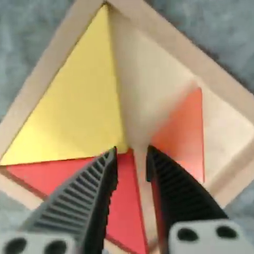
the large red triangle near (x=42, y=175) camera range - 13.3 cm.
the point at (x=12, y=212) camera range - 15.0 cm.
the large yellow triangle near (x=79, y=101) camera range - 11.4 cm.
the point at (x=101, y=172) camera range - 10.8 cm.
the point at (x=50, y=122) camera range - 11.9 cm.
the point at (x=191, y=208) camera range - 8.6 cm.
